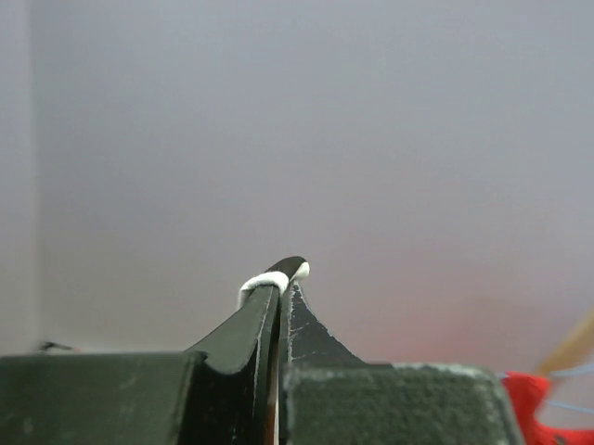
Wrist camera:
Camera distance of the spot at (423, 121)? Spell it out.
Fifty-seven centimetres

Guess how far the spot at (522, 61) is from the lens. Spell it out.
Fifty-three centimetres

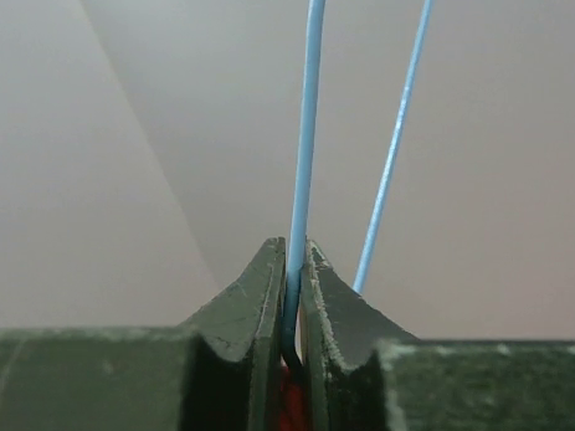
Camera distance of the spot at (266, 160)? Spell it out.
Seventy-seven centimetres

Guess how far the spot at (85, 206) is from the lens. Spell it out.
Eighty-three centimetres

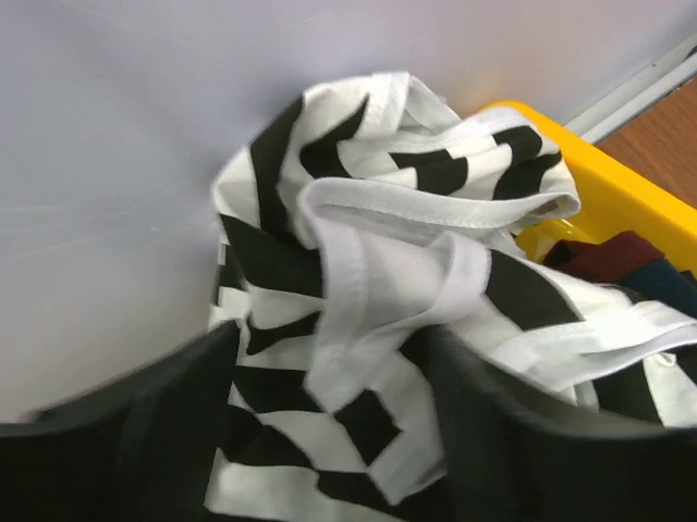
Camera distance of the spot at (500, 415)? Spell it out.
Seven centimetres

Guess how far the spot at (420, 327) is from the lens. Spell it out.
Twelve centimetres

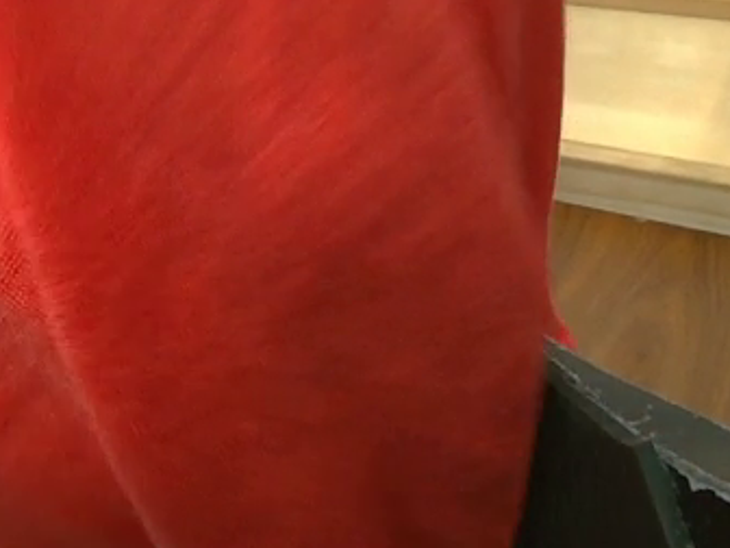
Camera distance of the spot at (685, 283)? Spell it out.
Sixty centimetres

Guess how far the spot at (720, 248) is from the lens. Spell it out.
Sixty-one centimetres

